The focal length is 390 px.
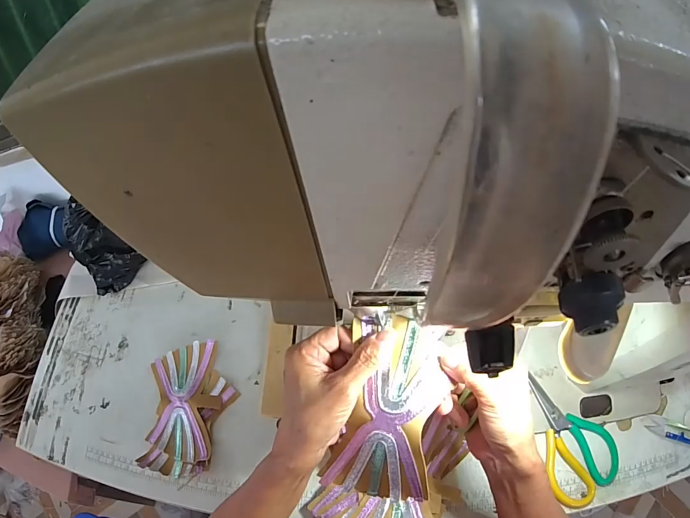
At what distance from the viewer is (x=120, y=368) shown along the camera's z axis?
471 mm

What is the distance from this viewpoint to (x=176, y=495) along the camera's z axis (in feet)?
1.203

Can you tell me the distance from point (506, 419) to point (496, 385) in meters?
0.027

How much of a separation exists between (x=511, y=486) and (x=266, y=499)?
20.2 cm

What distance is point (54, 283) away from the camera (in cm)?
63.8

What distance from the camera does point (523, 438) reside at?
245mm

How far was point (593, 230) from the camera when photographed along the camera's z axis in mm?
84

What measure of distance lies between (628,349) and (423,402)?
23.5 centimetres

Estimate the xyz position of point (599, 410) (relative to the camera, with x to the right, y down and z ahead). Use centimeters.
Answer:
(33.2, 19.1, 39.2)

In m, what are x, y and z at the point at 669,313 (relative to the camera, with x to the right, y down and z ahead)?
(0.281, 0.045, 0.243)

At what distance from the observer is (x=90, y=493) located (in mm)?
460

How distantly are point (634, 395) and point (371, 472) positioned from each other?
387 mm

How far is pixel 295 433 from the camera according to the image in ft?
0.829

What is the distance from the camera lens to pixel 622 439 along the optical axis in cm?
36.0

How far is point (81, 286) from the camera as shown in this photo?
554 millimetres

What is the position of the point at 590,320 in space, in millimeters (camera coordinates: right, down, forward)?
(74, 18, 98)
